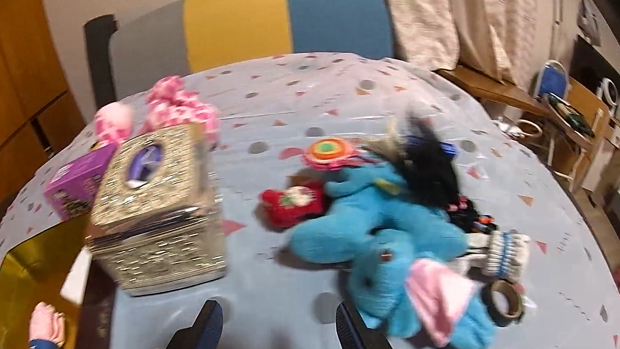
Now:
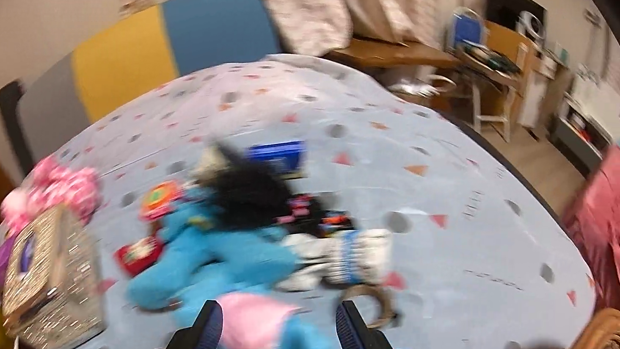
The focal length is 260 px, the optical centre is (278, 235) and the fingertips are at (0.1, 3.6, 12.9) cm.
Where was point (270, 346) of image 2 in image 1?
[460, 315]
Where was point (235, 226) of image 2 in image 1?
[418, 199]
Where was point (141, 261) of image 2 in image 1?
[298, 210]
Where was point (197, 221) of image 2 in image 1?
[382, 183]
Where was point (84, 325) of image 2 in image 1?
[208, 264]
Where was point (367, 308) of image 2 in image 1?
[501, 304]
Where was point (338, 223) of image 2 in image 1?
[487, 224]
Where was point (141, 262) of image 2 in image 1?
[297, 210]
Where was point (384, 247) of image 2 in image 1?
[527, 251]
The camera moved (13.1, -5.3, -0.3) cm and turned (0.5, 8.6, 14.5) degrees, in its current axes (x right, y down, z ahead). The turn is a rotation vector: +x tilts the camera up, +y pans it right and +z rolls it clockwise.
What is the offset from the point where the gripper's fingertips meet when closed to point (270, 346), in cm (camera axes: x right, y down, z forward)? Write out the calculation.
Match in image 1: (460, 315)
Lens distortion: too large to triangulate
Depth by eye ≈ 17.6 cm
Right of the camera ≈ -0.6 cm
Down from the camera ≈ 8.0 cm
Offset = (right, down, depth) − fingertips = (-0.6, 8.0, 17.6) − (0.1, 3.6, 12.9) = (-0.7, 4.4, 4.7) cm
Is that point where the fingertips would close? no
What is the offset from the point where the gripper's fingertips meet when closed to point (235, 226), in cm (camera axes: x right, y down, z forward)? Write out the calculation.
Match in image 1: (418, 199)
Lens distortion: too large to triangulate
Depth by eye ≈ 25.2 cm
Right of the camera = (x − centre x) × depth ÷ focal length = (235 − 278) × 25.2 ÷ 260 = -4.2 cm
Down from the camera = (y − centre y) × depth ÷ focal length = (226 − 235) × 25.2 ÷ 260 = -0.9 cm
Offset = (right, down, depth) − fingertips = (-4.2, -0.9, 25.2) − (0.1, 3.6, 12.9) = (-4.3, -4.5, 12.3) cm
Is that point where the fingertips would close? no
